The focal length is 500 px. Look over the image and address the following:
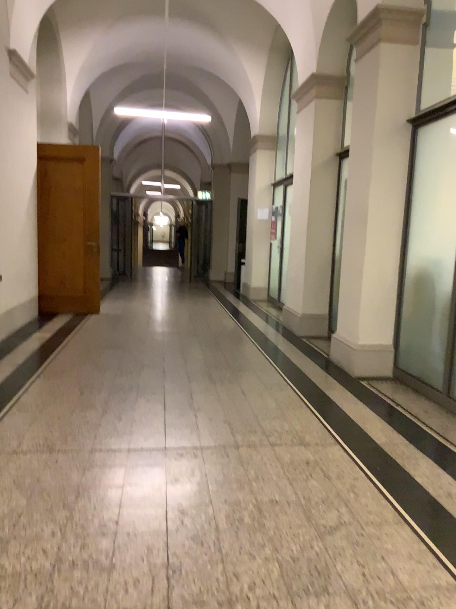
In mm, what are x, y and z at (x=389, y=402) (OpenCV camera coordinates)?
(1199, 768, 3721)

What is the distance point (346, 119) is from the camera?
4.68 m

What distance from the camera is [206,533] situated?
200 cm

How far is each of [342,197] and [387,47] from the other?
1307mm

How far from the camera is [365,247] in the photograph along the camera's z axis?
4.43 meters

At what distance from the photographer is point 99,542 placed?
6.22ft

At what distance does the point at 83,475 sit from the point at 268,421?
127 centimetres

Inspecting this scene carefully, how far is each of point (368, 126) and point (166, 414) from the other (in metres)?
2.97

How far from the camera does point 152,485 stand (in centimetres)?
234

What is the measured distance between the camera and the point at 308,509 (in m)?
2.20

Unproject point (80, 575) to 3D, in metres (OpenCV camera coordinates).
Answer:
(-0.50, 0.94, 1.71)

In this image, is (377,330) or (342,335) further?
(342,335)

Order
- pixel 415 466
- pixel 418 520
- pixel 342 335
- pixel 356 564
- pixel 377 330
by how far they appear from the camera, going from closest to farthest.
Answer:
pixel 356 564 → pixel 418 520 → pixel 415 466 → pixel 377 330 → pixel 342 335

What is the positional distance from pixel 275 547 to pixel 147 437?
1.16 m

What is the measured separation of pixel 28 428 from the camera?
2961 millimetres

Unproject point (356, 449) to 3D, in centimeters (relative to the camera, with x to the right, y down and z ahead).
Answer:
(73, 86, 285)

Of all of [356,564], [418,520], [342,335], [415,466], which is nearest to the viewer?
[356,564]

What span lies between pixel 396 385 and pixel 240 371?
4.27 ft

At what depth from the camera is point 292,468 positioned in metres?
2.58

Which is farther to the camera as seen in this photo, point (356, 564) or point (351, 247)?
point (351, 247)

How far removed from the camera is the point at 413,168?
164 inches

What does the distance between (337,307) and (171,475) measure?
292 centimetres
